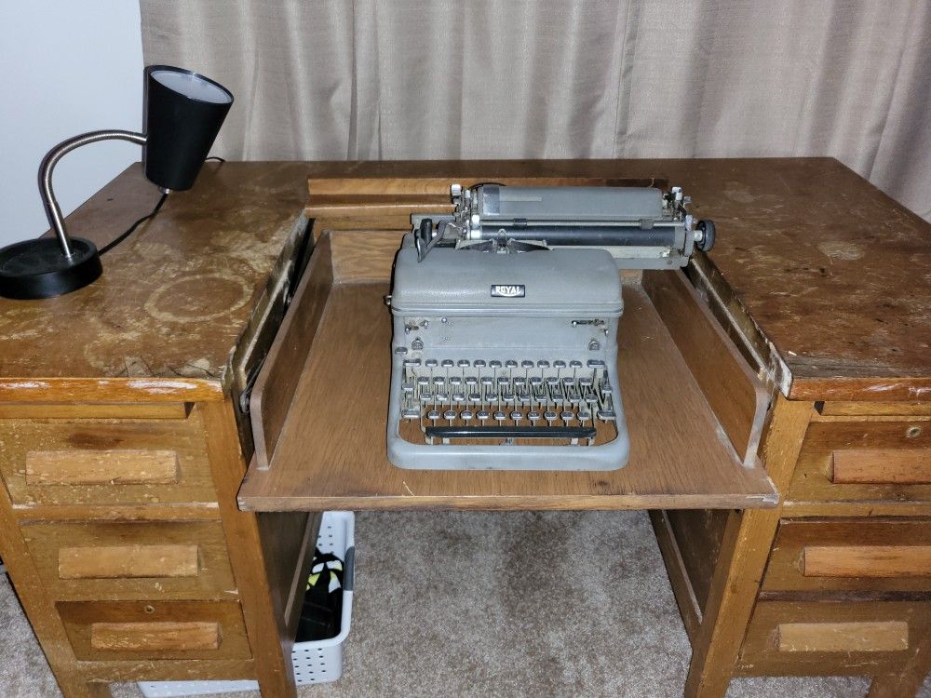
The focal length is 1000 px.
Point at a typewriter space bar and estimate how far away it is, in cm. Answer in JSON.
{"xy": [510, 431], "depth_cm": 116.1}
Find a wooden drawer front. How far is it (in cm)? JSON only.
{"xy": [130, 558], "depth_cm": 121.7}
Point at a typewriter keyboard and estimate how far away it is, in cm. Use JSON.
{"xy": [506, 401], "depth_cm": 121.2}
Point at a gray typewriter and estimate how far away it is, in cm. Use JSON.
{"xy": [521, 324], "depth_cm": 123.6}
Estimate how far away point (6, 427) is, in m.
1.118
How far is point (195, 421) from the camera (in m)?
1.118
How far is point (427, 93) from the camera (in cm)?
166.2
